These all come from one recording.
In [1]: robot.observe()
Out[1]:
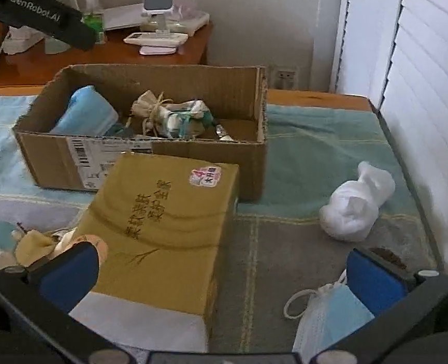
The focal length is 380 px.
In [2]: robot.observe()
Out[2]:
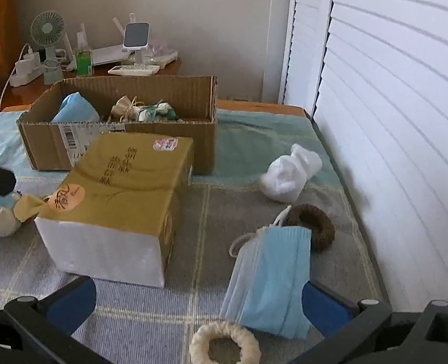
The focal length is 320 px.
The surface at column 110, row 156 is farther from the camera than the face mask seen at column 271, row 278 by 6 centimetres.
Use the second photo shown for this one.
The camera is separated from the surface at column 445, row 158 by 19 centimetres.
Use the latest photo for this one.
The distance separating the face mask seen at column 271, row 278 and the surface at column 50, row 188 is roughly 26 centimetres.
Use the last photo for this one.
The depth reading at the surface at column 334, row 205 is 31 centimetres.
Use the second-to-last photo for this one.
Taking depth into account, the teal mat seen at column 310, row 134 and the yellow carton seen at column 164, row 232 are 24 centimetres apart.
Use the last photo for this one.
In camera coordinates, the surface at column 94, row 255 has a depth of 21 centimetres.
